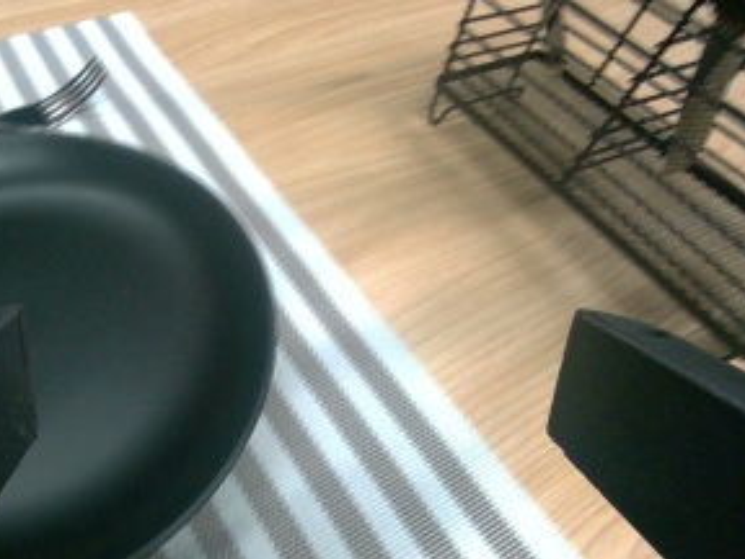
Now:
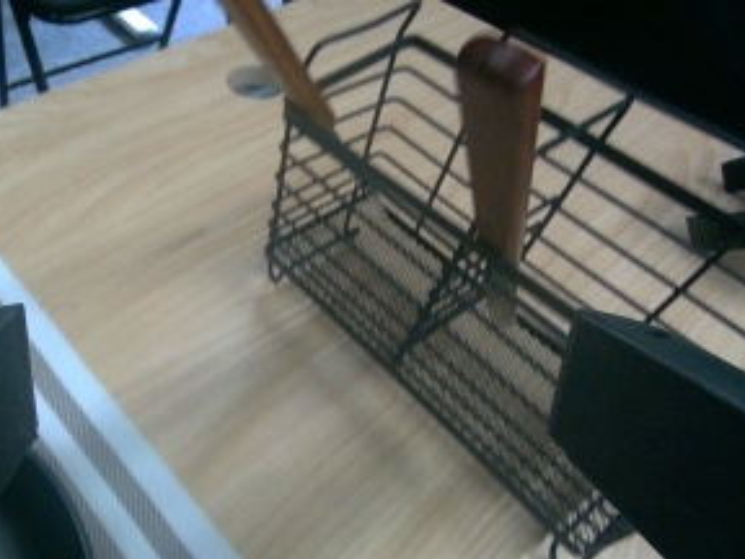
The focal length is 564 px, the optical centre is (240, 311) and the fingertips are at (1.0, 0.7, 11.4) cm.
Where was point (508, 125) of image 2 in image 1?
out of view
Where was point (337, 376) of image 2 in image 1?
[492, 206]
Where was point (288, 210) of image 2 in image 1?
[469, 55]
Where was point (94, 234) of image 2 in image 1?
[262, 63]
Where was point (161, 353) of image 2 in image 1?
[322, 162]
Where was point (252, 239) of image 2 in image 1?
[413, 88]
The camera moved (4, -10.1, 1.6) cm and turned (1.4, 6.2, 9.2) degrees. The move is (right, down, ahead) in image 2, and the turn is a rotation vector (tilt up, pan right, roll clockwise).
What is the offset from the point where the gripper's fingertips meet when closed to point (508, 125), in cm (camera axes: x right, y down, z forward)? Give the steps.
In image 1: out of view, so can't triangulate
Depth by eye ≈ 11.5 cm
Right of the camera = (x - centre x) · depth / focal length = (508 - 240) · 11.5 / 564 = 5.5 cm
Down from the camera = (y - centre y) · depth / focal length = (125 - 311) · 11.5 / 564 = -3.8 cm
From the fingertips = (right, down, depth) - fingertips = (5.5, -3.8, 11.5) - (1.0, 0.7, 11.4) = (4.5, -4.5, 0.1) cm
Is that point where the fingertips would close? no
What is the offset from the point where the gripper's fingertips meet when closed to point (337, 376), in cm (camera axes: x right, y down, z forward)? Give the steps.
In image 1: (492, 206)
Lens distortion: small
With the camera's turn undone = (492, 206) rotated by (-1.4, -6.2, -9.2) degrees = (403, 192)
Parallax in y = 192 - 376 = -184 px
Pixels from centre = 192 - 311 = -119 px
Depth = (focal length · move down - pixels from centre · move ahead) / parallax = (564 · (-10.1) - (-119) · 1.6) / (-184) = (-5696.4 - (-190.4)) / (-184) = -5506 / (-184) = 29.9 cm
Right of the camera = (x - centre x) · depth / focal length = (337 - 240) · 29.9 / 564 = 5.1 cm
Down from the camera = (y - centre y) · depth / focal length = (376 - 311) · 29.9 / 564 = 3.4 cm
From the fingertips = (right, down, depth) - fingertips = (5.1, 3.4, 29.9) - (1.0, 0.7, 11.4) = (4.1, 2.7, 18.5) cm
Is that point where the fingertips would close? no
